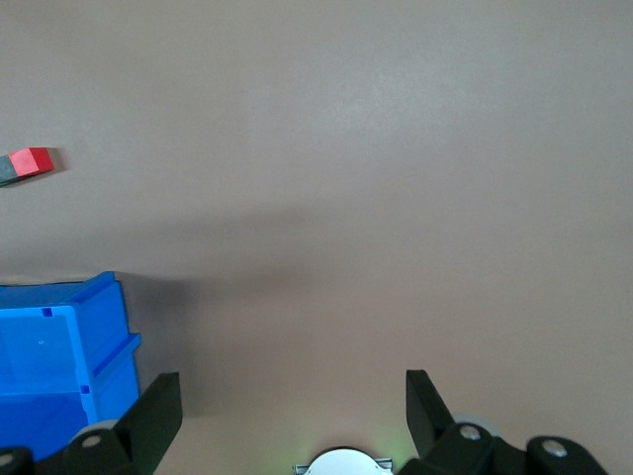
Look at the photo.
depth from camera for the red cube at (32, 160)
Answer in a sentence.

The red cube at (32, 160) lies at roughly 0.560 metres from the camera.

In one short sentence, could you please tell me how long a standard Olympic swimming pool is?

A standard Olympic swimming pool is 50 metres long.

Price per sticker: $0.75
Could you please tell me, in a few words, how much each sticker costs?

$0.75 each

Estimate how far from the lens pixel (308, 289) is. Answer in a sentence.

Measured from the camera, pixel (308, 289) is 0.640 metres away.

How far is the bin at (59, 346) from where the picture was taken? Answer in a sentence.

The distance from the camera to the bin at (59, 346) is 0.672 metres.

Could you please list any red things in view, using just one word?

Block

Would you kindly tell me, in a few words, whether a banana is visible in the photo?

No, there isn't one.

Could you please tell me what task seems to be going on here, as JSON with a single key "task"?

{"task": "possibly picking up small blocks and putting them in a blue bin"}

